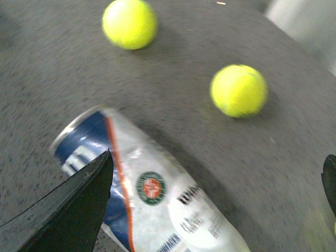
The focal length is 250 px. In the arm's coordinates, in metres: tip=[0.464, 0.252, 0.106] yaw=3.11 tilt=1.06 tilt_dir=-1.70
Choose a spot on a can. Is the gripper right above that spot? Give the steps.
Can: at (150, 196)
Going straight down, the gripper lands at: (174, 206)
Gap right in the image ≈ -0.021 m
Gap up in the image ≈ 0.007 m
Image right, in the arm's axes = (cos(yaw), sin(yaw)) = (cos(3.11), sin(3.11)) = (-1.000, 0.032)
Image up, in the arm's axes = (-sin(yaw), cos(yaw)) = (-0.032, -1.000)
Move = gap right * image right + gap up * image up = -0.021 * (-1.000, 0.032) + 0.007 * (-0.032, -1.000) = (0.021, -0.008) m
Goal = tip + move = (0.464, 0.252) + (0.021, -0.008) = (0.485, 0.244) m
Length of the move = sqrt(0.021^2 + (-0.008)^2) = 0.022 m
Lined up (within 0.02 m)? 0.022 >= 0.02, so no
